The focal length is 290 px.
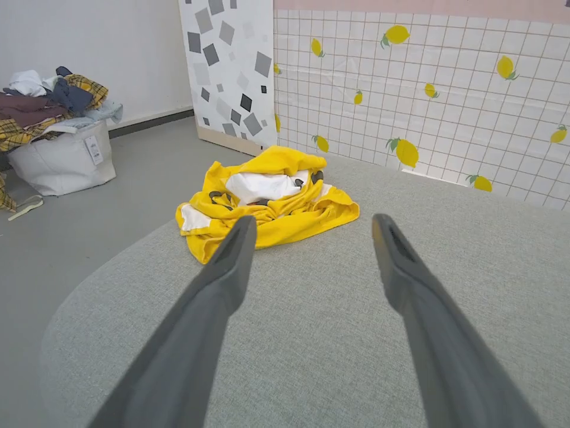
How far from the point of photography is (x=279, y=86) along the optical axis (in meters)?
1.11

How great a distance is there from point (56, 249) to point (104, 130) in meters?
0.50

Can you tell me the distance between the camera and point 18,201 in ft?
3.62

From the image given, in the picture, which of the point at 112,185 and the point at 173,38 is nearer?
the point at 112,185

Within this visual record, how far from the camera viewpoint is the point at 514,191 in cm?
80.9

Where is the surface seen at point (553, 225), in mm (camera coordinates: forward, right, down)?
(350, 353, 16)

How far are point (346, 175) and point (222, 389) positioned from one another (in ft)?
1.18

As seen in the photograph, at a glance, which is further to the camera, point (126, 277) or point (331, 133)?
point (331, 133)

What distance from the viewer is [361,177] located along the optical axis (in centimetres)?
47.1

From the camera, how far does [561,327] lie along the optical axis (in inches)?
8.91

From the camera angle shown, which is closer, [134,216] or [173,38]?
[134,216]

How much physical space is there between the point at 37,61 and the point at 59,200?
0.62 meters

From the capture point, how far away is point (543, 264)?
0.945 ft

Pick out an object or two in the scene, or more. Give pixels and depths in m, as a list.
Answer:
- garment (268,203): 0.339 m

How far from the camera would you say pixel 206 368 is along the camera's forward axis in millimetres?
69

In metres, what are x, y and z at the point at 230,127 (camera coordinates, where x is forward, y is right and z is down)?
(1.373, -0.257, -0.414)

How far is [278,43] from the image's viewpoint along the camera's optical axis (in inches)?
40.44

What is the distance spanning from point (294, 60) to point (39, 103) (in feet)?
2.81
